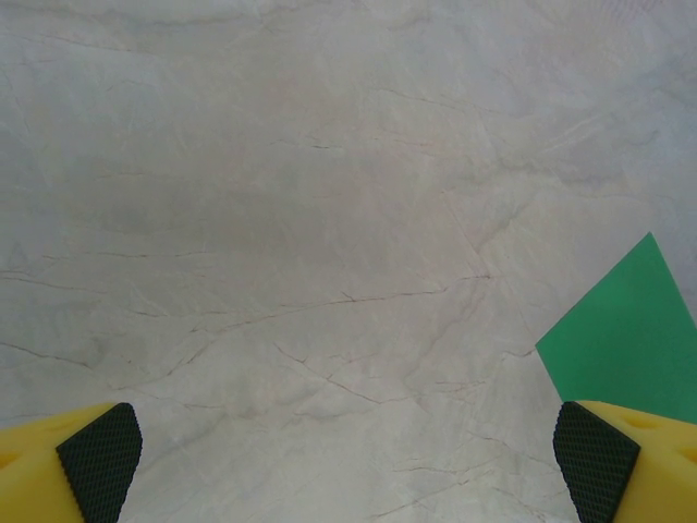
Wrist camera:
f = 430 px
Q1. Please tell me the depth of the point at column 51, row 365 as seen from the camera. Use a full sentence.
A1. The point at column 51, row 365 sits 0.148 m from the camera.

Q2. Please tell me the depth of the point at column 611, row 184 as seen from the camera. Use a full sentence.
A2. The point at column 611, row 184 sits 0.349 m from the camera.

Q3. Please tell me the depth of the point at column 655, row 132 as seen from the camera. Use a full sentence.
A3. The point at column 655, row 132 sits 0.407 m from the camera.

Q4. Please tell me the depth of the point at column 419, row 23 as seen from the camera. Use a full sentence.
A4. The point at column 419, row 23 sits 0.278 m from the camera.

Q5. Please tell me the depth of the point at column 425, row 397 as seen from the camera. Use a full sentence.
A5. The point at column 425, row 397 sits 0.219 m from the camera.

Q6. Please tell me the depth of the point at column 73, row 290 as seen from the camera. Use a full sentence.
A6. The point at column 73, row 290 sits 0.156 m from the camera.

